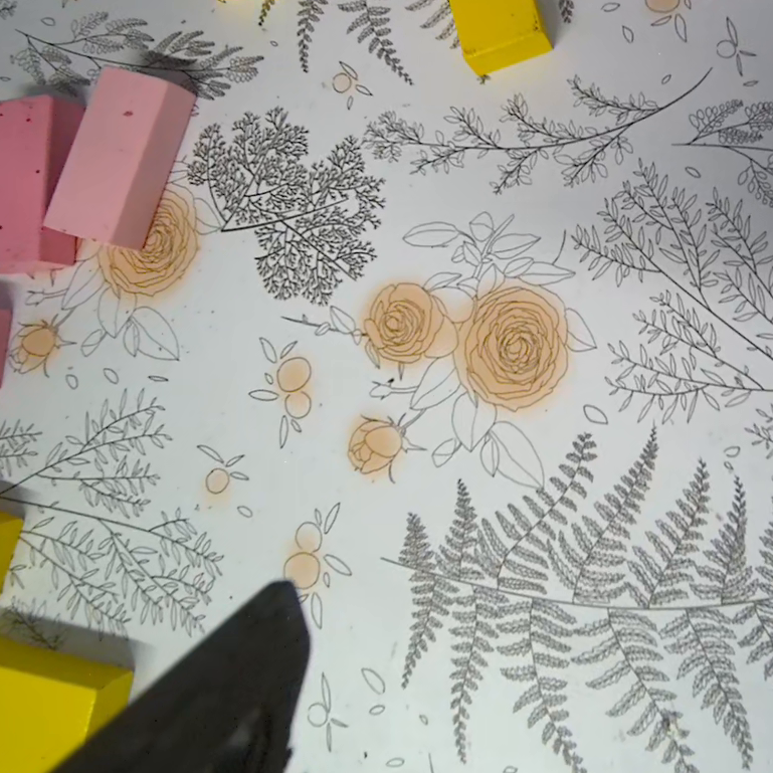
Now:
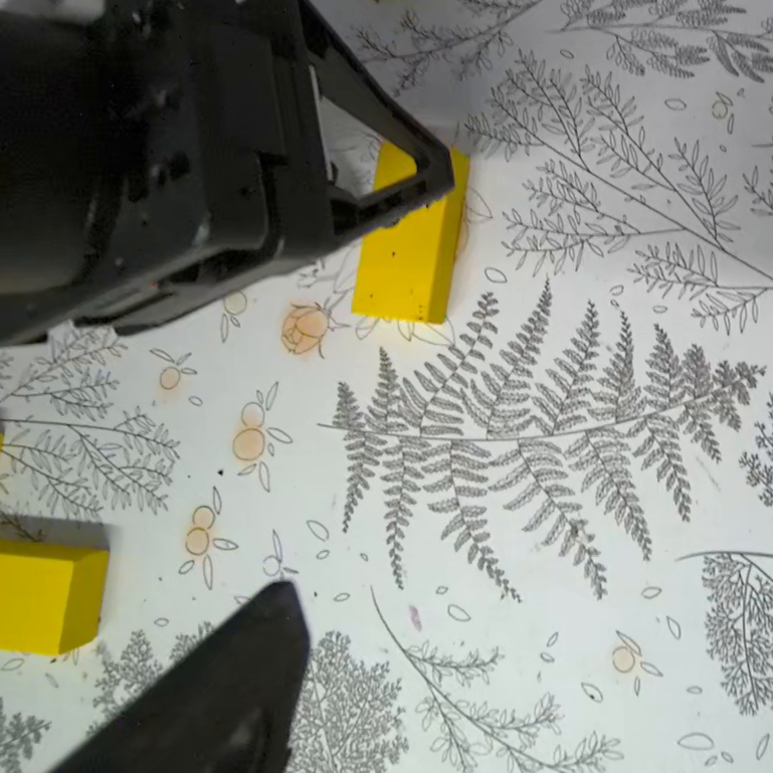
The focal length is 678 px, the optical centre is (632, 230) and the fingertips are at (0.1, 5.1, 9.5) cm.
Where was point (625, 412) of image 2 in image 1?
[733, 594]
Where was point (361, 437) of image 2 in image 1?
[429, 580]
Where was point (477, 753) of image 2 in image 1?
out of view
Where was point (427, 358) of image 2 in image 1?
[511, 499]
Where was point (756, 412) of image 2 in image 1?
out of view
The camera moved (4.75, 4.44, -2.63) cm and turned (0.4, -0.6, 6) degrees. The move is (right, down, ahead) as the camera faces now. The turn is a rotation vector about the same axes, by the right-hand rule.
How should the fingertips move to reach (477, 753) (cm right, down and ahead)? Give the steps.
Same point in image 1: out of view, so can't triangulate
Depth by eye ≈ 22.6 cm
Right of the camera ≈ -5.2 cm
Down from the camera ≈ 16.3 cm
From the fingertips = (right, down, depth) - fingertips = (-5.2, 16.3, 22.6) - (0.1, 5.1, 9.5) = (-5.3, 11.2, 13.1) cm
Would the fingertips close on that exact spot? no
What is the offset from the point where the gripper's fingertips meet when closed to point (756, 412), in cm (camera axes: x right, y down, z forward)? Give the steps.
Same point in image 1: out of view, so can't triangulate
Depth by eye ≈ 23.2 cm
Right of the camera ≈ 4.2 cm
Down from the camera ≈ 5.8 cm
From the fingertips = (right, down, depth) - fingertips = (4.2, 5.8, 23.2) - (0.1, 5.1, 9.5) = (4.1, 0.7, 13.7) cm
Would the fingertips close on that exact spot? no
